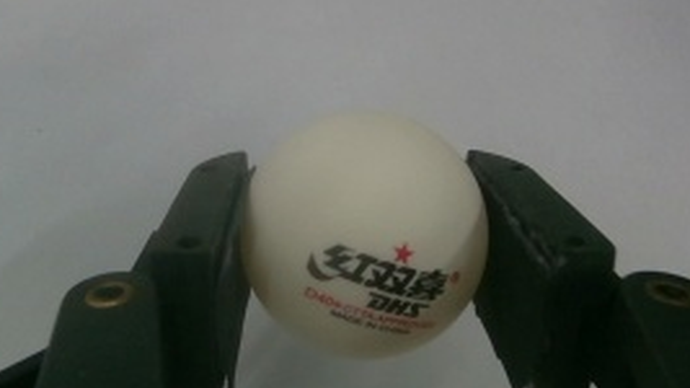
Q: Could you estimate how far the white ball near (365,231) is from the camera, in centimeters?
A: 6.8 centimeters
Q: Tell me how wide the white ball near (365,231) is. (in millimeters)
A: 33 millimeters
